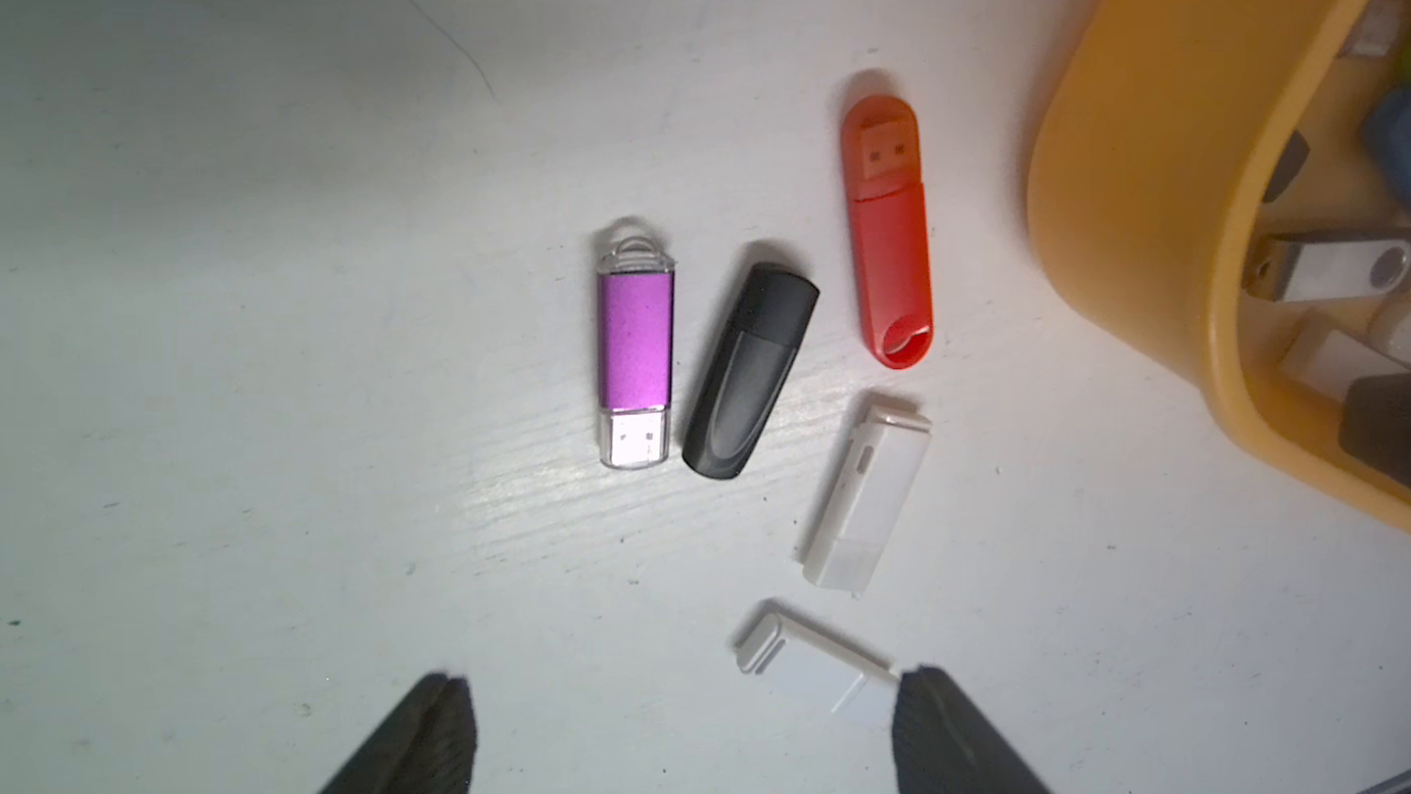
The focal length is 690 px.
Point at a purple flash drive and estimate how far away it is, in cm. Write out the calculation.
Pixel: (636, 273)
Edge pixels: (636, 232), (636, 467)
Apparent span = 467 − 232 = 235 px
Real span ≈ 5.3 cm
Depth = focal length × real span ÷ apparent span = 690 × 5.3 ÷ 235 = 15.6 cm
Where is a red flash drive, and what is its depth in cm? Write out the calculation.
Pixel: (881, 128)
Edge pixels: (876, 96), (901, 368)
Apparent span = √((901 − 876)² + (368 − 96)²) = 273 px
Real span ≈ 6.4 cm
Depth = focal length × real span ÷ apparent span = 690 × 6.4 ÷ 273 = 16.2 cm
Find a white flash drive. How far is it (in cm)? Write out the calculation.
Pixel: (888, 438)
Edge pixels: (833, 588), (900, 410)
Apparent span = √((900 − 833)² + (588 − 410)²) = 190 px
Real span ≈ 5.2 cm
Depth = focal length × real span ÷ apparent span = 690 × 5.2 ÷ 190 = 18.9 cm
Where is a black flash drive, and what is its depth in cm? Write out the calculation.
Pixel: (765, 328)
Edge pixels: (700, 473), (791, 271)
Apparent span = √((791 − 700)² + (473 − 271)²) = 222 px
Real span ≈ 5.2 cm
Depth = focal length × real span ÷ apparent span = 690 × 5.2 ÷ 222 = 16.2 cm
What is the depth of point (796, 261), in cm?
16.7
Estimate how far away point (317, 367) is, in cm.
14.7
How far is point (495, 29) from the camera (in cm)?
13.4
